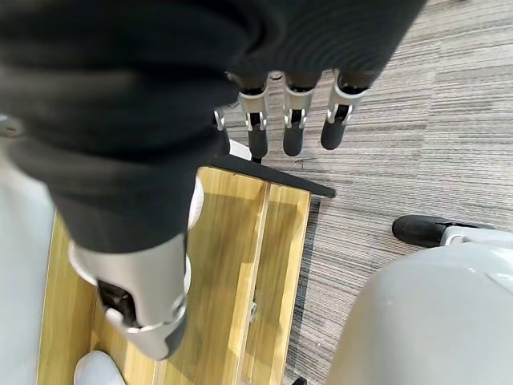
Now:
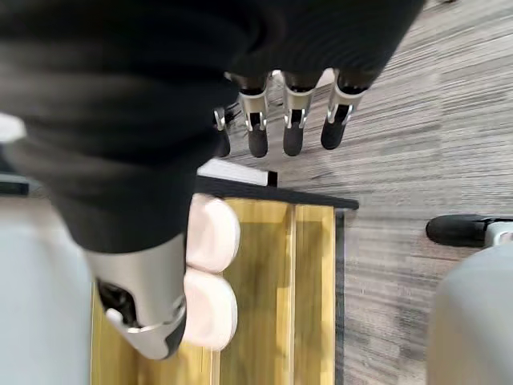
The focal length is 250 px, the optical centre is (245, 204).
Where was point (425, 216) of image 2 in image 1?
[394, 213]
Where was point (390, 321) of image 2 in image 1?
[346, 307]
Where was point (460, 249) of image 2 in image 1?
[419, 247]
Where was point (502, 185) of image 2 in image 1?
[469, 192]
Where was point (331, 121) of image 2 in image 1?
on the gripper
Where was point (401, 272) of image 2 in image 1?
[363, 263]
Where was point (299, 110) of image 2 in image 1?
on the gripper
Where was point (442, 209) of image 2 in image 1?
[410, 208]
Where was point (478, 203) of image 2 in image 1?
[444, 206]
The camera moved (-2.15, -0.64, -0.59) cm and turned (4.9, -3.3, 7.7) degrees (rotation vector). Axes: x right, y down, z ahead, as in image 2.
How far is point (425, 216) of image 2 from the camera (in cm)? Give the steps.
In image 1: (394, 213)
Lens distortion: small
With the camera's turn undone = (394, 213) rotated by (-4.9, 3.3, -7.7) degrees = (416, 213)
Shift in x = 416 - 425 = -9 px, too small to triangulate
Depth ≈ 54.6 cm
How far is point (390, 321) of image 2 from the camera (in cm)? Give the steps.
In image 1: (346, 307)
Lens distortion: small
With the camera's turn undone = (346, 307) rotated by (-4.9, 3.3, -7.7) degrees = (383, 320)
Shift in x = 383 - 390 = -7 px, too small to triangulate
Depth ≈ 57.8 cm
